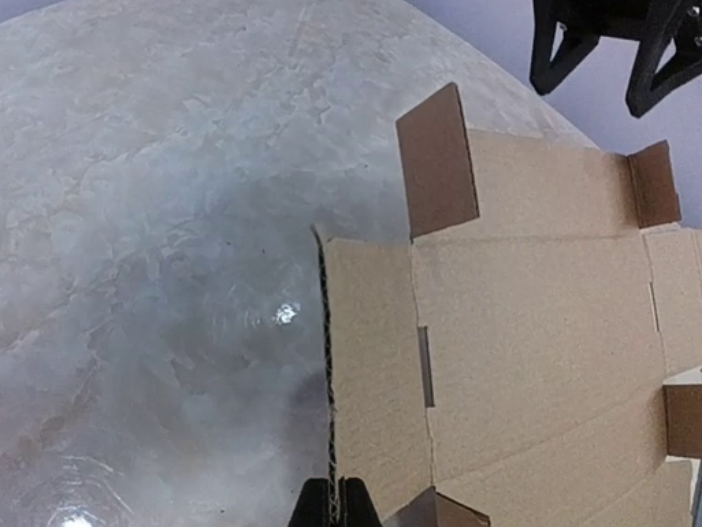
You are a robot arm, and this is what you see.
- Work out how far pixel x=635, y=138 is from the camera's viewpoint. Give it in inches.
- 22.5 inches
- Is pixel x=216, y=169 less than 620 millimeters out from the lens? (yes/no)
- yes
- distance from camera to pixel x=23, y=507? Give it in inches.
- 6.2 inches
